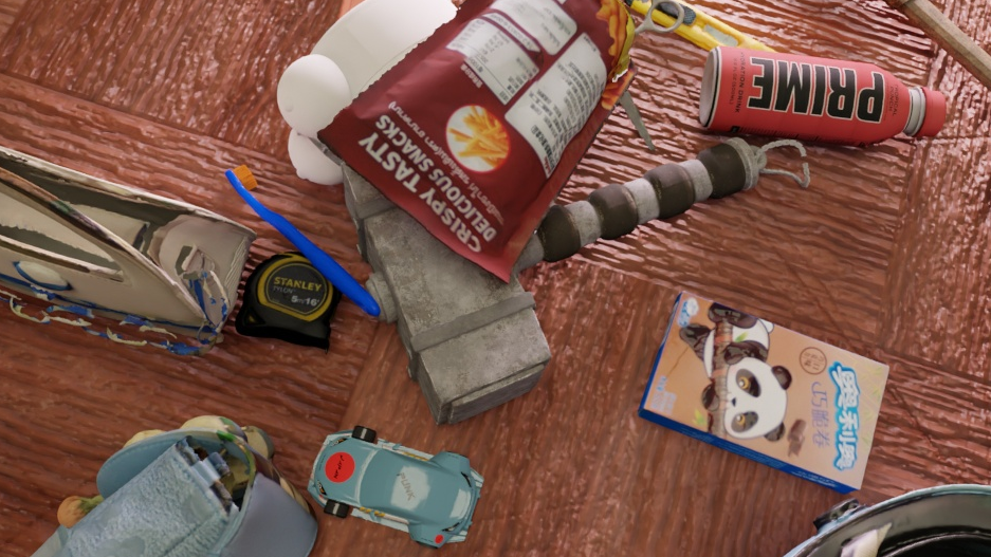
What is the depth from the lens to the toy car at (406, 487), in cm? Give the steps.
Edge pixels: (314, 461), (474, 512)
True span across the view ≈ 10.6 cm
Span in the image = √((474 − 314)² + (512 − 461)²) = 168 px
Focal length ≈ 970 px
Distance from the camera = focal length × true span / span in the image = 970 × 10.6 / 168 = 61.2 cm
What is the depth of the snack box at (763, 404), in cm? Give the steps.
Edge pixels: (658, 352), (874, 433)
True span across the view ≈ 15.5 cm
Span in the image = √((874 − 658)² + (433 − 352)²) = 231 px
Distance from the camera = focal length × true span / span in the image = 970 × 15.5 / 231 = 65.1 cm
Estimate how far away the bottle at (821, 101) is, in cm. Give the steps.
Edge pixels: (700, 89), (946, 115)
True span across the view ≈ 18.3 cm
Span in the image = √((946 − 700)² + (115 − 89)²) = 247 px
Distance from the camera = focal length × true span / span in the image = 970 × 18.3 / 247 = 71.9 cm
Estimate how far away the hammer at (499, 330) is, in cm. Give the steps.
Edge pixels: (345, 204), (809, 172)
True span across the view ≈ 32.0 cm
Span in the image = √((809 − 345)² + (204 − 172)²) = 465 px
Distance from the camera = focal length × true span / span in the image = 970 × 32.0 / 465 = 66.8 cm
